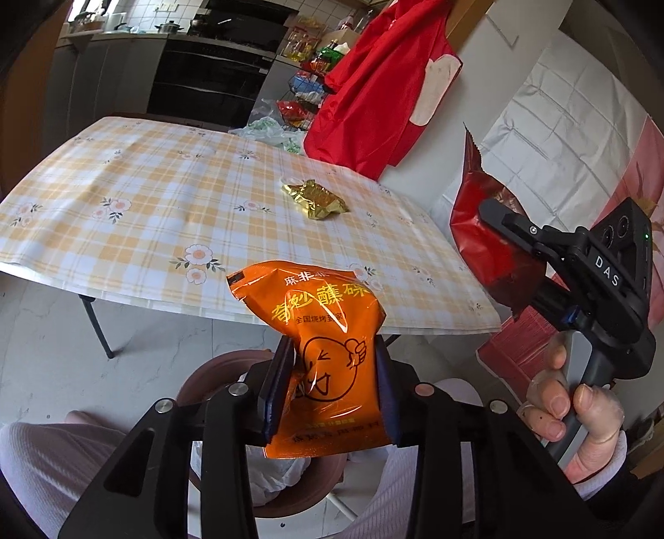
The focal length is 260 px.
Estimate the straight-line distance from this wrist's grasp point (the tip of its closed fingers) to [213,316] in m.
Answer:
0.200

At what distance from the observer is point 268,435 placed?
0.220ft

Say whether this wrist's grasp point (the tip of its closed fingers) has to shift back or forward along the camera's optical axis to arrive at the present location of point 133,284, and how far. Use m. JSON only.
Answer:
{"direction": "forward", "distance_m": 0.104}

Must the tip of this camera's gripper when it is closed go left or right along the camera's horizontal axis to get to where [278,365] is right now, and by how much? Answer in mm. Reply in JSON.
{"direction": "left", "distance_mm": 20}

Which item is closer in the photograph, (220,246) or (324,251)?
(220,246)

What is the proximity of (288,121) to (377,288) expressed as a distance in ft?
4.464

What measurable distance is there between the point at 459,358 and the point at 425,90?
1149 mm

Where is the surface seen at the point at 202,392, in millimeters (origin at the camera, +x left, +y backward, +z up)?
(184, -308, -167)

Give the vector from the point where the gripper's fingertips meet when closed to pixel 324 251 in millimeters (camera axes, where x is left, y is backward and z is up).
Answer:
(10, -318, 77)

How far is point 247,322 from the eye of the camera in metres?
0.294

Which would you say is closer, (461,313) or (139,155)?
(139,155)

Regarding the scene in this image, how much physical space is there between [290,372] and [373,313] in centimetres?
4.9

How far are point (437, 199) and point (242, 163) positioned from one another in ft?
2.645

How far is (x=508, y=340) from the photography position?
90.0cm

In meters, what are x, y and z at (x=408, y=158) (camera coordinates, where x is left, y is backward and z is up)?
(-0.282, -0.819, 0.422)

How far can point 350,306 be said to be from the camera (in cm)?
12.2

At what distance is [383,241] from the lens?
1.912 feet

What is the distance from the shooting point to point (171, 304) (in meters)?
0.253

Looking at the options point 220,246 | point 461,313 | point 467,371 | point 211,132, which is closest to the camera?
point 220,246

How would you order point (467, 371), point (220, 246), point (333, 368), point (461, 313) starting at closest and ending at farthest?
1. point (333, 368)
2. point (220, 246)
3. point (461, 313)
4. point (467, 371)

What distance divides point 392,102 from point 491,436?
2.719 ft

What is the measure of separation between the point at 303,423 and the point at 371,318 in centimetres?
5.8

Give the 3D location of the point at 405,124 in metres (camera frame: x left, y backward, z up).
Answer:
(-0.235, -0.676, 0.476)

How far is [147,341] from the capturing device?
23.92 inches

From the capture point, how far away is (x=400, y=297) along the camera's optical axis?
18.27 inches

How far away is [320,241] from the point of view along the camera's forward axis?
1.528 feet
